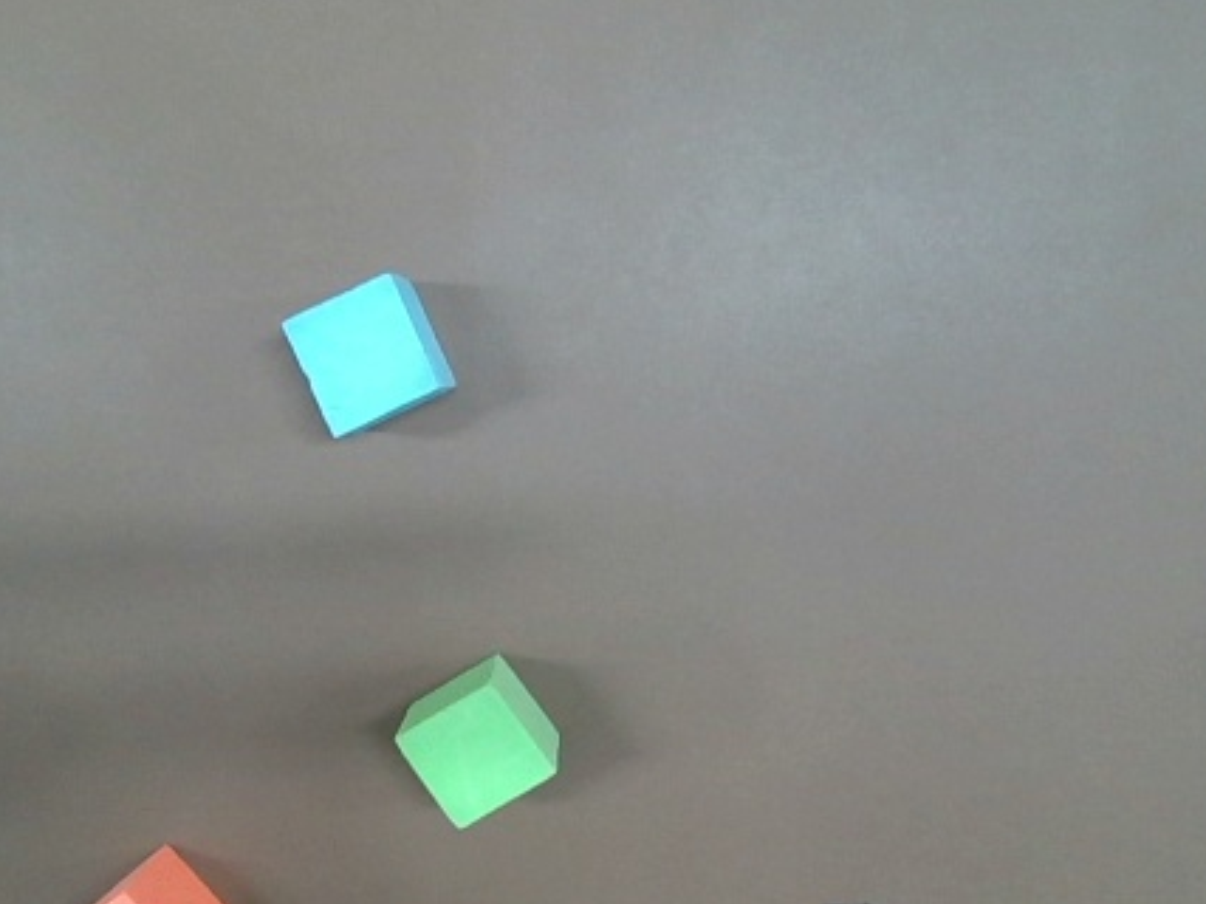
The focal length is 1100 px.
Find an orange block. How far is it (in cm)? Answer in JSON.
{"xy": [165, 888], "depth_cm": 60.2}
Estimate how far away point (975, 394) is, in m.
0.58
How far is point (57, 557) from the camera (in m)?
0.60
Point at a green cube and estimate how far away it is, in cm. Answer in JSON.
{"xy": [478, 741], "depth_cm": 55.6}
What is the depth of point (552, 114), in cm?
56.4
